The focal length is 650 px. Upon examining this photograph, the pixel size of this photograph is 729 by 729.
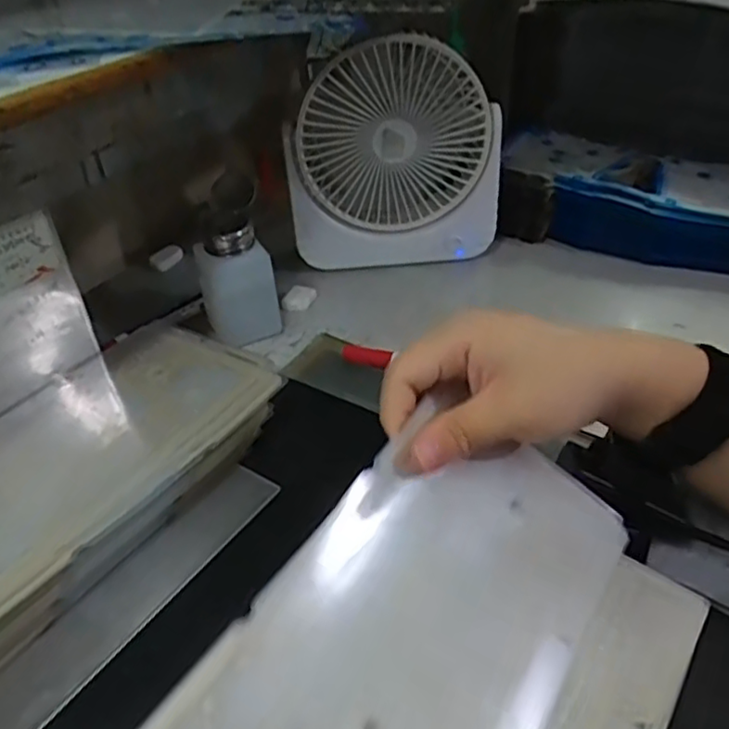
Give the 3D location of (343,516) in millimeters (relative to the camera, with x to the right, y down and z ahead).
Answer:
(-9, 68, 289)

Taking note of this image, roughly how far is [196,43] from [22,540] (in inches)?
10.67

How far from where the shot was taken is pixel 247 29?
0.326 meters

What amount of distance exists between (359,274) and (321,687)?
1.398 feet

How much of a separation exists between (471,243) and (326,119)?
180 mm

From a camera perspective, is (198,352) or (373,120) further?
(373,120)

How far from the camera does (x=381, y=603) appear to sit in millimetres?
277

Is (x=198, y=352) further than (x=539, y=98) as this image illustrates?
No

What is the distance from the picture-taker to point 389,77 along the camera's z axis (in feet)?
1.719

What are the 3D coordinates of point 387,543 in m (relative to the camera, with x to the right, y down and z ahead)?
(0.010, 0.081, 0.291)

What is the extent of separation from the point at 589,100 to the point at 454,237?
282mm

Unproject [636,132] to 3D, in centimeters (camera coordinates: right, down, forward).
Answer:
(30.3, -25.9, 72.1)

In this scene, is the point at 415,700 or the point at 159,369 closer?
the point at 415,700

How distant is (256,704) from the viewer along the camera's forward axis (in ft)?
0.790

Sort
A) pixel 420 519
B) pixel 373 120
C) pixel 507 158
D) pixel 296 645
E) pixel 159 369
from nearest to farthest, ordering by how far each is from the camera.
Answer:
pixel 296 645 < pixel 420 519 < pixel 159 369 < pixel 373 120 < pixel 507 158

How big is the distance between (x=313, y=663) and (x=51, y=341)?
0.293 meters

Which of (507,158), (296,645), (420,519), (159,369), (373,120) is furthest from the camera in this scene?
(507,158)

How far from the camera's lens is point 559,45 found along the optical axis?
28.13 inches

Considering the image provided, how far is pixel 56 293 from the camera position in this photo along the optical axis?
0.428 m

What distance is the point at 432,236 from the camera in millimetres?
616

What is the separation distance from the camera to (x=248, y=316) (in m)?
0.537

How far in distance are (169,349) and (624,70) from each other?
1.893 ft

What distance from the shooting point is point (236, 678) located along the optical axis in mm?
243
